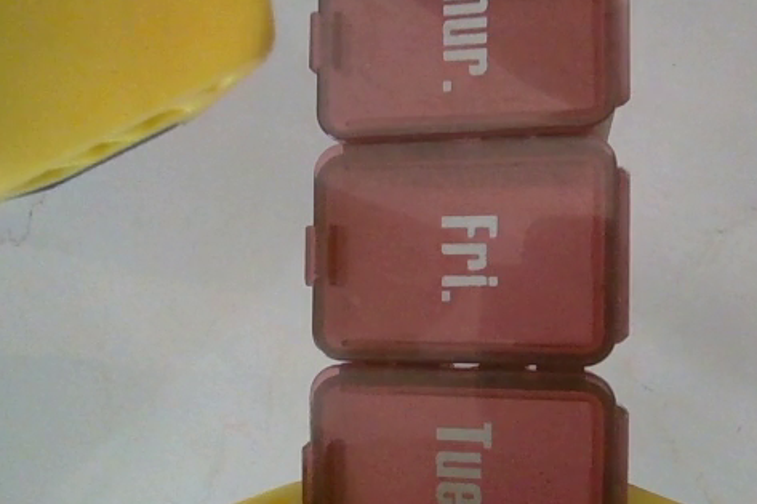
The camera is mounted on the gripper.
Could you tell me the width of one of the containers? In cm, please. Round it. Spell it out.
three centimetres
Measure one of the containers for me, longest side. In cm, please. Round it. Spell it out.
four centimetres
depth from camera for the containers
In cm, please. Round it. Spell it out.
eight centimetres
